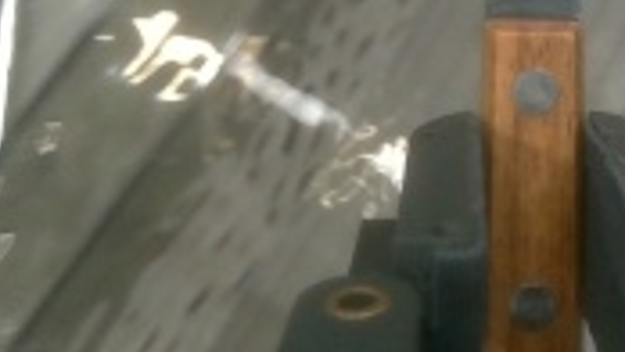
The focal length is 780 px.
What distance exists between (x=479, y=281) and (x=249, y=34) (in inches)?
5.07

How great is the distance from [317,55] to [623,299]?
133mm

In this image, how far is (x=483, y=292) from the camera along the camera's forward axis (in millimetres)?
71

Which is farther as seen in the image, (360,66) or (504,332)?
(360,66)

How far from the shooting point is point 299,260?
0.223 metres

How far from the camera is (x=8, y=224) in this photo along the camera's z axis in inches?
6.96

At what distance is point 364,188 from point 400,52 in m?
0.042

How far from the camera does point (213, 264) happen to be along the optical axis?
8.03 inches

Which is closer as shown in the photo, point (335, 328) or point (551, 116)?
point (335, 328)

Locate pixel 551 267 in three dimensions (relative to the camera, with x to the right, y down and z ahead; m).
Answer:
(0.027, 0.011, 0.087)

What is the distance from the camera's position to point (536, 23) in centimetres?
9.0

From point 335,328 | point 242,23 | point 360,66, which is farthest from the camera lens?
point 360,66

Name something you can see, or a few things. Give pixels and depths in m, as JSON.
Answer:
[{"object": "knife", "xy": [529, 77], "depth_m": 0.089}]

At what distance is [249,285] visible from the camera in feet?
0.736

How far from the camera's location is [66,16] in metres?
0.269

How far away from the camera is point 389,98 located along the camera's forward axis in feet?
0.755

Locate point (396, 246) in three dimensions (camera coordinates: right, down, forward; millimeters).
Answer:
(8, 7, 74)

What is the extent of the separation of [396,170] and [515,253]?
0.137 m
